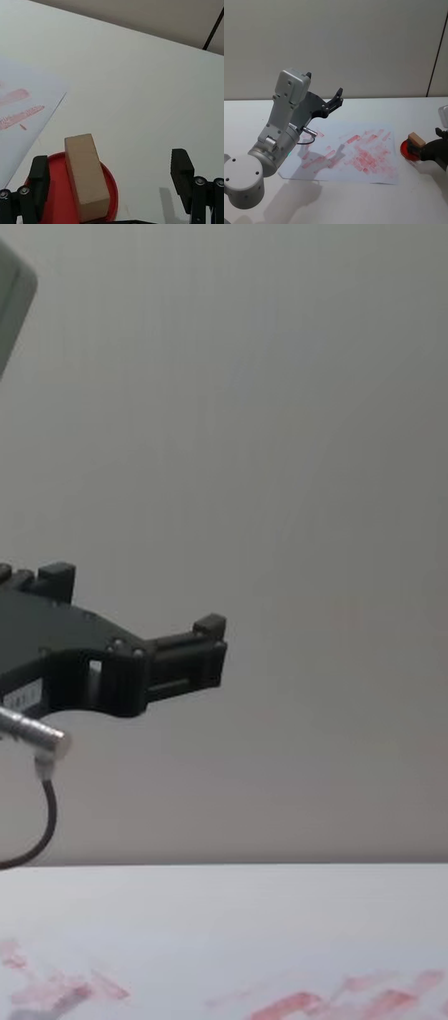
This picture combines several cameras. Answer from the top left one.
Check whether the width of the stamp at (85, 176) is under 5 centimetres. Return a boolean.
True

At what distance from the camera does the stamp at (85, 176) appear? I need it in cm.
About 17.0 centimetres.

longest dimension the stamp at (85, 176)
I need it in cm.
About 5.2 centimetres.

